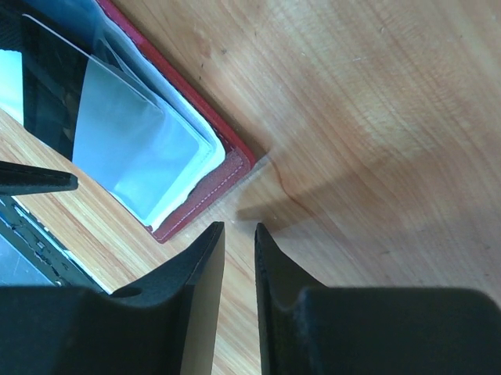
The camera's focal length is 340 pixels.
Say how far the tool tip is from the red card holder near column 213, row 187. (Unit: millimetres) Reply in plain English. The distance from the fingertips to the red card holder is 23 mm.
